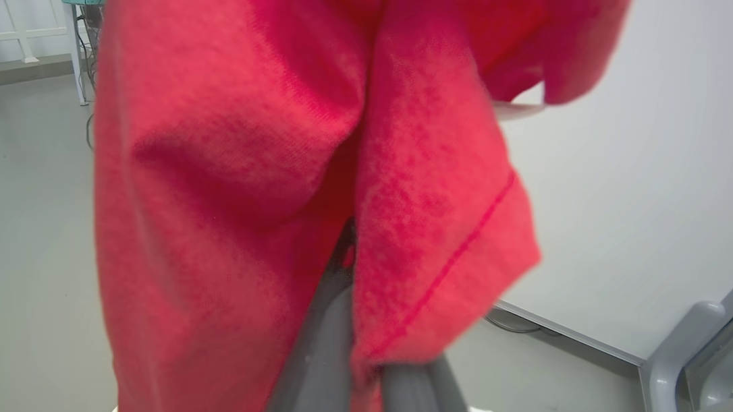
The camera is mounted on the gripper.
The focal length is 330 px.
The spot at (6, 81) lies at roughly 1.610 metres from the camera.
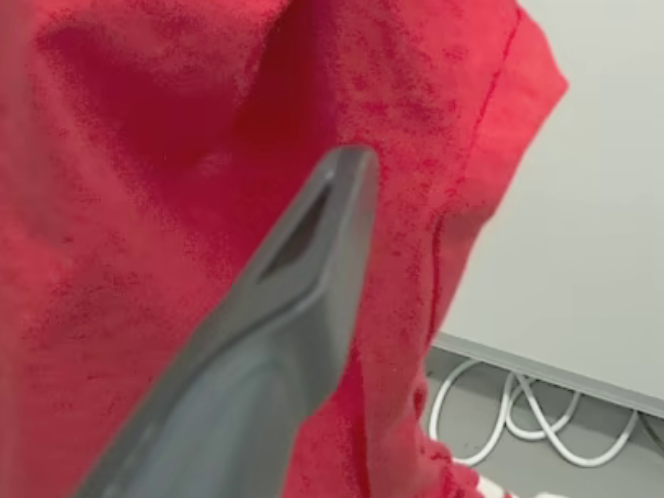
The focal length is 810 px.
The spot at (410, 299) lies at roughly 0.132 metres from the camera.
